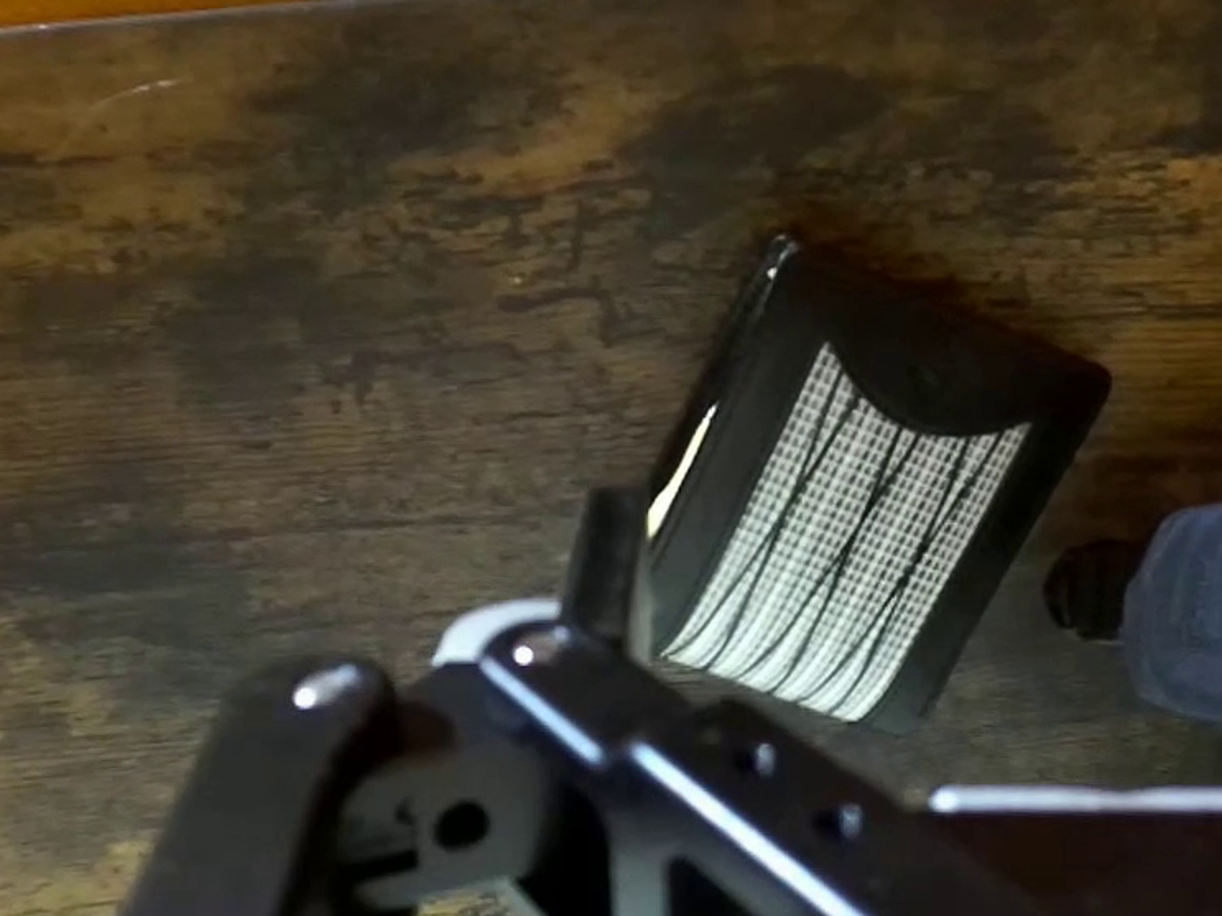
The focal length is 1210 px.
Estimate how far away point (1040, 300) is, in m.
0.300
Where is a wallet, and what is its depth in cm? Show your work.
Position in the image: (877, 495)
Endpoints: (682, 421), (1001, 577)
Size in pixels = sqrt((1001 - 682)^2 + (577 - 421)^2) = 355 px
Actual size: about 9.1 cm
Depth = focal length * actual size / size in pixels = 1210 * 9.1 / 355 = 31.0 cm
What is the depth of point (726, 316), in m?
0.300
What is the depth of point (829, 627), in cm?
29.8
